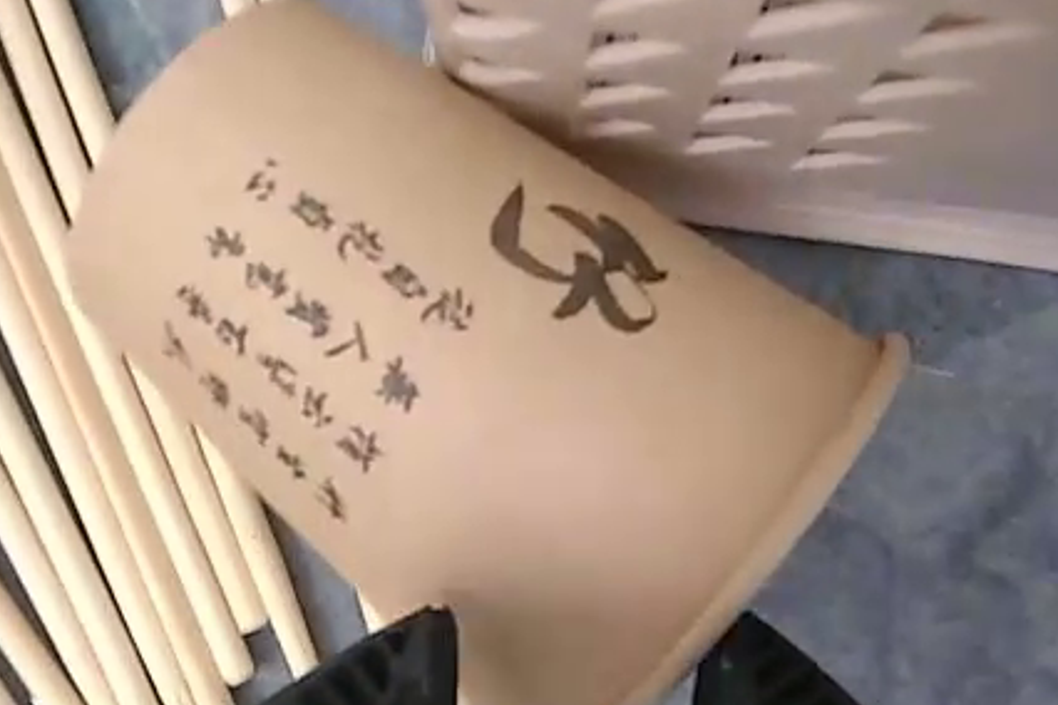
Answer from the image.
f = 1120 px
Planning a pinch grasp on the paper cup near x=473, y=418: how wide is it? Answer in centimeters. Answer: 6.0cm
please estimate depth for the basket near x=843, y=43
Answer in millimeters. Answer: 116mm
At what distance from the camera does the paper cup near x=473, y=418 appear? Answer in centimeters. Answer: 12.3cm
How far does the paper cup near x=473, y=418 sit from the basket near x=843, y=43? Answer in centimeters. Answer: 5.5cm
